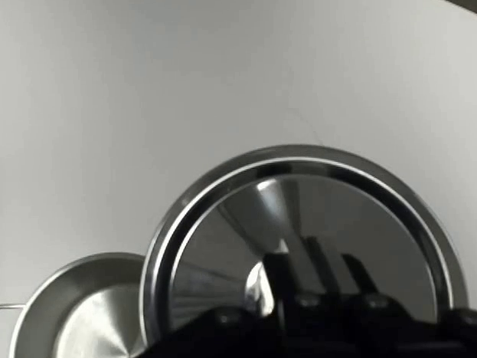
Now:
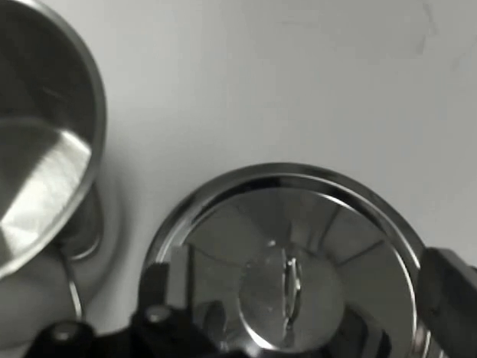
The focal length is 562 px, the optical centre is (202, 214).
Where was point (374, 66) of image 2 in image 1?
hidden
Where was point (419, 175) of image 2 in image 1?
hidden
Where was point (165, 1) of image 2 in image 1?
[152, 181]
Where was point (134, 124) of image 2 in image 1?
hidden
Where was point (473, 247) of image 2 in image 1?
hidden
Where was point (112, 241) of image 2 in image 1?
hidden
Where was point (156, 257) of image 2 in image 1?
out of view
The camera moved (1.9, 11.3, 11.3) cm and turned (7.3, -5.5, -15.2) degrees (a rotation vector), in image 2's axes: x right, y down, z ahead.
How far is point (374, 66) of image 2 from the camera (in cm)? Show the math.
In image 1: hidden, so can't triangulate
Depth ≈ 22.7 cm
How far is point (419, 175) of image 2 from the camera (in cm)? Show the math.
In image 1: hidden, so can't triangulate
Depth ≈ 20.7 cm
